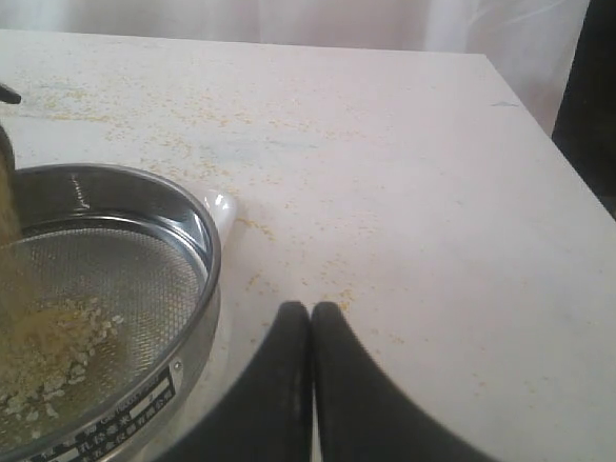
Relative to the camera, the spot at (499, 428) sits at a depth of 27.8 centimeters.
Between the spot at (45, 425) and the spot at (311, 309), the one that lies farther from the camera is the spot at (311, 309).
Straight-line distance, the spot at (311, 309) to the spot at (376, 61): 45.8 centimeters.
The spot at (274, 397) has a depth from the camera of 8.0 centimeters.
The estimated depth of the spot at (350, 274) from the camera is 35.8 centimeters.
